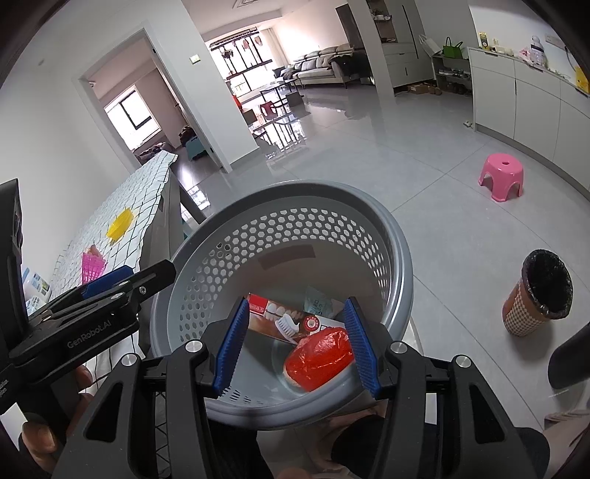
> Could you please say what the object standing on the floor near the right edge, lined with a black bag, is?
It is a small waste bin.
> Tell me the distance between the camera and the red plastic wrapper seen at column 319, row 357.
Approx. 218 millimeters.
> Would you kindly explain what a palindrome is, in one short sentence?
A palindrome is a word or phrase that reads the same forwards and backwards.
> What's the depth of the point seen at column 284, row 318 in this frame?
Approx. 321 millimeters.
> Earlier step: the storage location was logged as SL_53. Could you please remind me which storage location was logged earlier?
Location SL_53
> Given 2000 millimeters, is the point at column 420, row 252 nearer the camera than that? Yes or no?
Yes.
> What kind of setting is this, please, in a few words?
Inside a home with a tiled floor
> Distance of the point at column 323, row 90 from the lens?
Approx. 3682 millimeters.
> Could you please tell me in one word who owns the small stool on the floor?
Unknown
